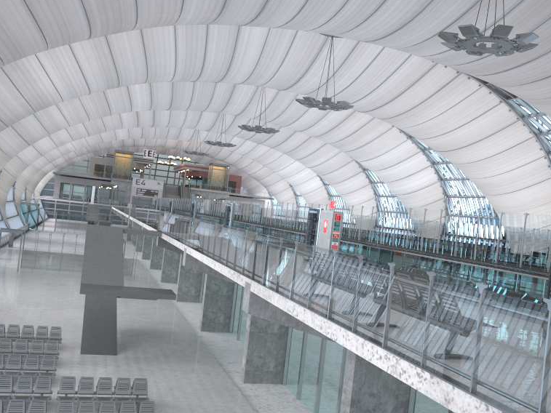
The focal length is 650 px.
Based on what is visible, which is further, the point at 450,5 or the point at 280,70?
the point at 280,70

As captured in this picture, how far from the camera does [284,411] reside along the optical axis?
21762 mm

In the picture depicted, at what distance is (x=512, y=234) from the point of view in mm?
15498

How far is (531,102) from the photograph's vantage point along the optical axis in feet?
135

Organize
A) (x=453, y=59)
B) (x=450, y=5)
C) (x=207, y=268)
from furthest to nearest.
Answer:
1. (x=453, y=59)
2. (x=450, y=5)
3. (x=207, y=268)

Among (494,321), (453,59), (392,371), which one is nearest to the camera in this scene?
(494,321)

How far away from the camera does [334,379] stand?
802 inches

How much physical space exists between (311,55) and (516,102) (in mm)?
16259

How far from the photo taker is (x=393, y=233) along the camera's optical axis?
21.7 meters

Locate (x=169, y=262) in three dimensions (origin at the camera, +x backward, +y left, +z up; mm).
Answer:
(-53764, 8688, -4609)

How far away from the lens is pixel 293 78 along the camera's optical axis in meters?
50.2

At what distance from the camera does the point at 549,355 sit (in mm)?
5071

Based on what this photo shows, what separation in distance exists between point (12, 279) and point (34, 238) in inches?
216

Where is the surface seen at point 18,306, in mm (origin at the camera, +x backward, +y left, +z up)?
(-35631, 13887, -5429)

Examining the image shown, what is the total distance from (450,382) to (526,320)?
133 centimetres

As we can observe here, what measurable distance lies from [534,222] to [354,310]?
7779mm

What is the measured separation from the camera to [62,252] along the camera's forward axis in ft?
167

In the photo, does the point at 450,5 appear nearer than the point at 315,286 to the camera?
No

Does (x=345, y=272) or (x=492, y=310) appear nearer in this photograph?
(x=492, y=310)

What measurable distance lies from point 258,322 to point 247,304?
10.6m

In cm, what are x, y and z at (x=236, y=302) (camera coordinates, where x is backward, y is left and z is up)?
(-3416, 202, -506)

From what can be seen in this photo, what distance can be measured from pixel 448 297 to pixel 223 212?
43.2 metres

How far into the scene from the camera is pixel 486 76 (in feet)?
128
